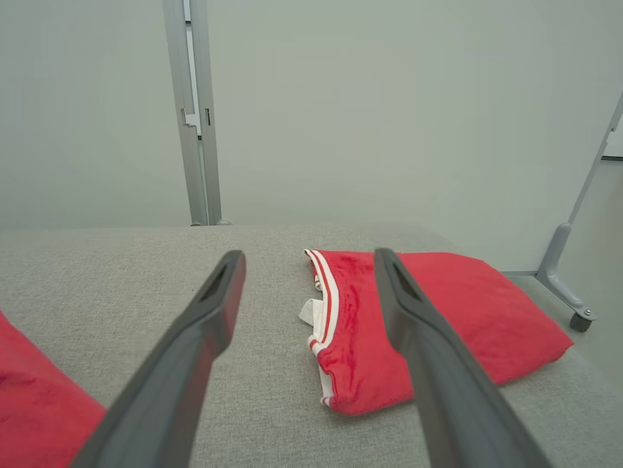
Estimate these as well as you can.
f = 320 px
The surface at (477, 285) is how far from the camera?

Roughly 12.9 in.

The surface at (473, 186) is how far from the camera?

Roughly 32.8 in.

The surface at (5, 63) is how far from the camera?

Roughly 22.7 in.

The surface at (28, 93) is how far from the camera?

Roughly 24.0 in.

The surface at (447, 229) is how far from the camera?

Roughly 34.8 in.

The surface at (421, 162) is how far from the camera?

Roughly 31.1 in.

